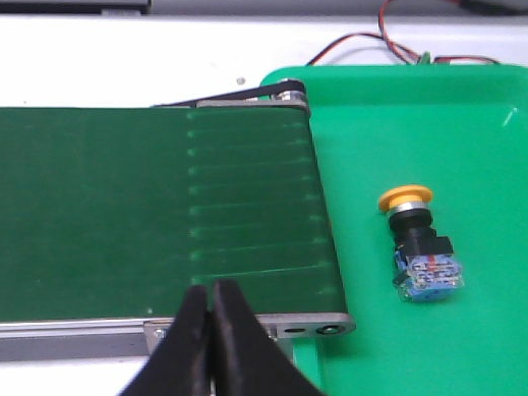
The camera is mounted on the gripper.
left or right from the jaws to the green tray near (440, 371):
Right
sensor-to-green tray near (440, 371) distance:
32.1 centimeters
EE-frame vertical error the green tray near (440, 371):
15.2 centimeters down
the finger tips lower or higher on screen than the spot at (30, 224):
Lower
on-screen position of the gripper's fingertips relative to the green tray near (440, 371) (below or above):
Above
